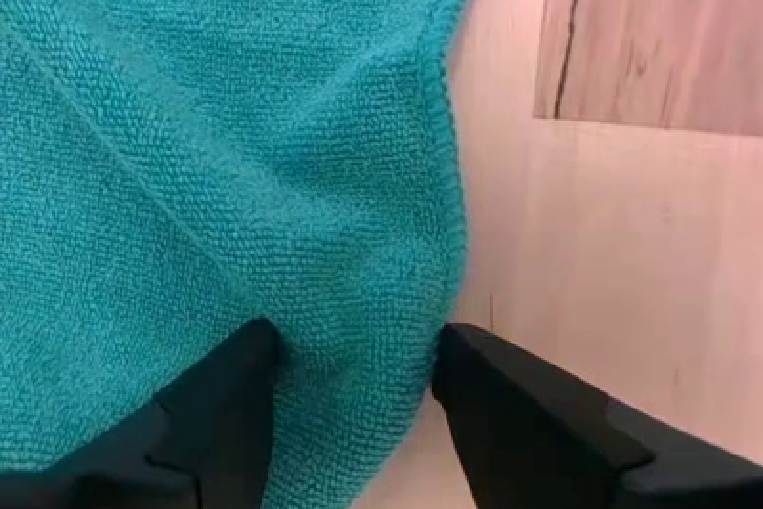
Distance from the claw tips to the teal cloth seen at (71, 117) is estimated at 7 cm.
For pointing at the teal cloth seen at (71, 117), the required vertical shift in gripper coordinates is up.
